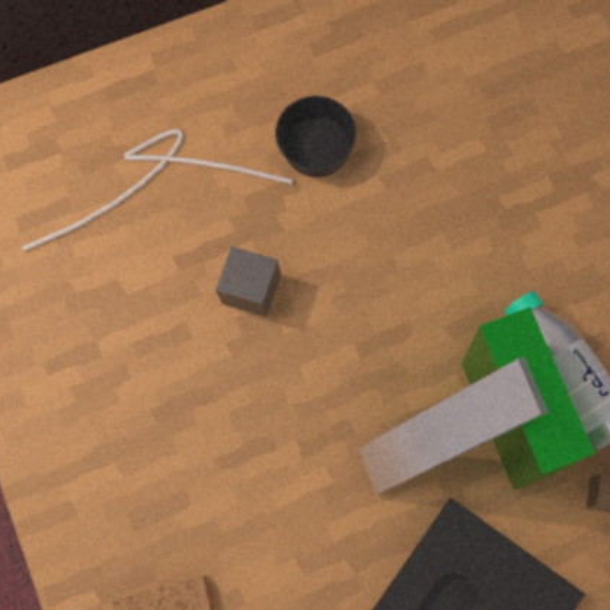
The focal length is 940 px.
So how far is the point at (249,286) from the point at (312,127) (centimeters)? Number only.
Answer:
16.7
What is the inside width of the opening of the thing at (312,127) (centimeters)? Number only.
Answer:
6.5
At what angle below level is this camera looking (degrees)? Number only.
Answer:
73
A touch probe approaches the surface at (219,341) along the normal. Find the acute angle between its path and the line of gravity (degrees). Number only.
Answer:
0
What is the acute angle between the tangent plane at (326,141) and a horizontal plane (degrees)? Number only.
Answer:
0
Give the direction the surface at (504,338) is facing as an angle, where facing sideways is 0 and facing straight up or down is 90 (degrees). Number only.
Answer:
90
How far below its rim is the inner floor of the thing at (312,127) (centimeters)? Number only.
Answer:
2.5
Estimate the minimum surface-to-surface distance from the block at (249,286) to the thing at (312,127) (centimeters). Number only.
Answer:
8.6
